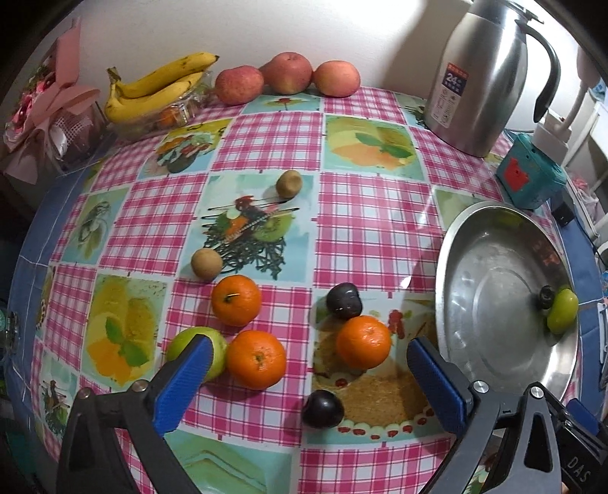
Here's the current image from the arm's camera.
camera range to the point at (x=248, y=125): 0.262 meters.
depth reading for the point at (x=294, y=420): 0.142 meters.
viewer distance to the point at (x=433, y=227): 0.201 meters.
lens-to-point at (x=438, y=244) distance: 0.193 meters.
far object the point at (x=328, y=330) vs the point at (x=398, y=232): The point at (x=398, y=232).
the point at (x=439, y=224) depth (from camera): 0.202 meters.
line length the point at (x=294, y=420) to the point at (x=328, y=330): 0.072 meters.
